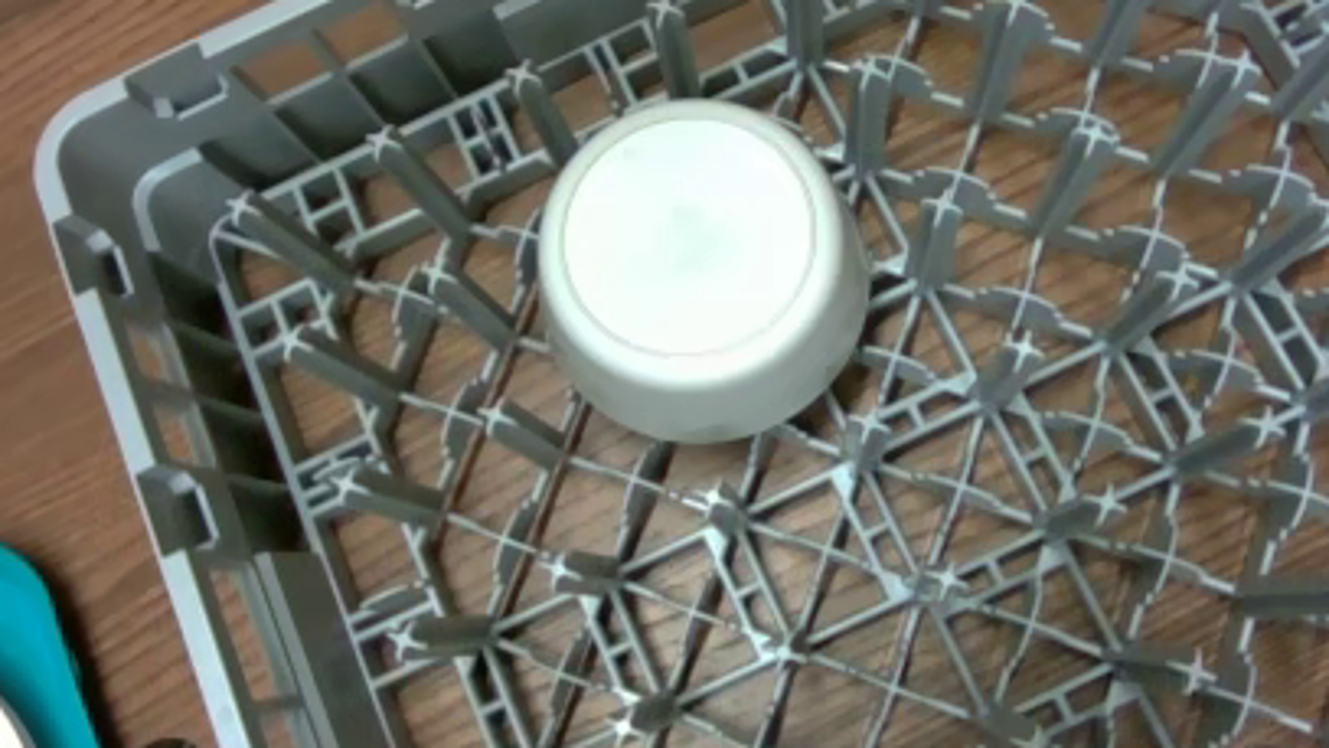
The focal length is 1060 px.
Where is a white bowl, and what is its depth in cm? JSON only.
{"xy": [703, 259], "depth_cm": 33.4}
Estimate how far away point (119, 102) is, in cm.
36.3
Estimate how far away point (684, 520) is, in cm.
40.7
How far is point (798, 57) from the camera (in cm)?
42.2
